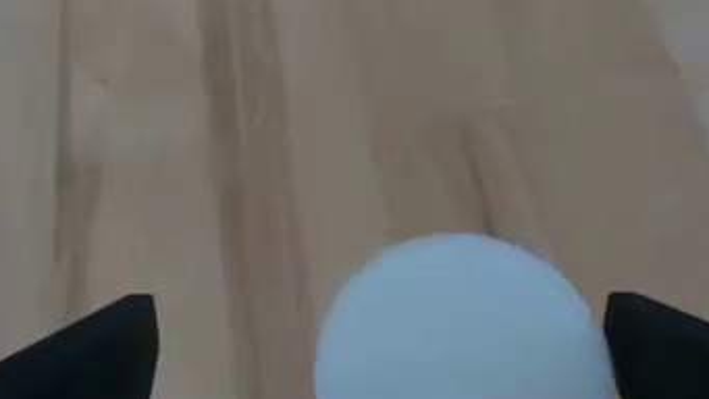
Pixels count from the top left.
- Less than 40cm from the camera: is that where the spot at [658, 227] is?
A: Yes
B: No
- A
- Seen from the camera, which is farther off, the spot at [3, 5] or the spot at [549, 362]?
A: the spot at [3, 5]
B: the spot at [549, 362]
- A
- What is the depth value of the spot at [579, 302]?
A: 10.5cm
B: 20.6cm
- A
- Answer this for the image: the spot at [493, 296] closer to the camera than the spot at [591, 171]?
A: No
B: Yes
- B
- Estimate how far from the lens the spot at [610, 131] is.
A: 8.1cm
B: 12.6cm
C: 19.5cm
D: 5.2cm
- C
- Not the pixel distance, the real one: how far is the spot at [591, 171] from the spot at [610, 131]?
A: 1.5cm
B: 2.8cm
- A
